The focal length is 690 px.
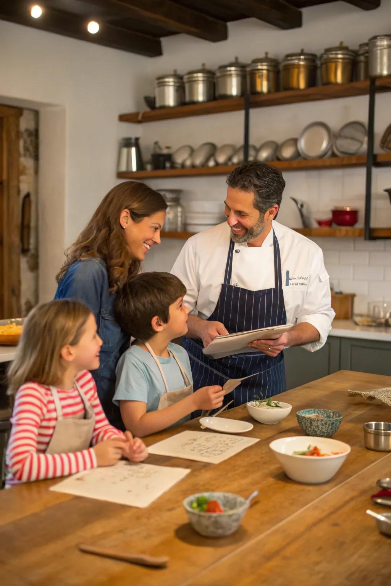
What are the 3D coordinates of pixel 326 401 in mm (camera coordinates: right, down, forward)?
(496, 412, 2607)

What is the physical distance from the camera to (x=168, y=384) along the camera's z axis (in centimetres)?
229

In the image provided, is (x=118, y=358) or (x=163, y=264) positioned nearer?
(x=118, y=358)

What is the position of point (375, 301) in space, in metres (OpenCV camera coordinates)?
(1.26, 0.06, 4.81)

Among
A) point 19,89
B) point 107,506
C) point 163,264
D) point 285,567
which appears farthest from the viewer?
point 163,264

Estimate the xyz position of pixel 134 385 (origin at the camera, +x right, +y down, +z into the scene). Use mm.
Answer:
(-190, 289, 2148)

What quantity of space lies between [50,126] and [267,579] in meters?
4.82

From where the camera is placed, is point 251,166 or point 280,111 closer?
point 251,166

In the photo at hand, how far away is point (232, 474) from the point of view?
175cm

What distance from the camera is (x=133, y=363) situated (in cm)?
220

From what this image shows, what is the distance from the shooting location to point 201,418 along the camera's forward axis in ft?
7.29

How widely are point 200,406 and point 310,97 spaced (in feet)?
11.2

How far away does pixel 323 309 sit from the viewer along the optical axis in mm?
3021

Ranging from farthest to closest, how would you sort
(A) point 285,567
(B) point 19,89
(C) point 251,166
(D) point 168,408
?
(B) point 19,89 → (C) point 251,166 → (D) point 168,408 → (A) point 285,567

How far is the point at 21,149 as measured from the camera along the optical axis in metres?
5.49

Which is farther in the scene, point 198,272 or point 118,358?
point 198,272

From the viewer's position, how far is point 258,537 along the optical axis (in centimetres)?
138

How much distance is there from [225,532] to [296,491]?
346mm

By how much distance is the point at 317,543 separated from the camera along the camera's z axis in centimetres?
137

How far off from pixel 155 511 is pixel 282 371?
156cm

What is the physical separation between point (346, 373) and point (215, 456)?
1463 mm

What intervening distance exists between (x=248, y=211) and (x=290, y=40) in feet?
9.36

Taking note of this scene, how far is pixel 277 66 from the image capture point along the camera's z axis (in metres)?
5.02
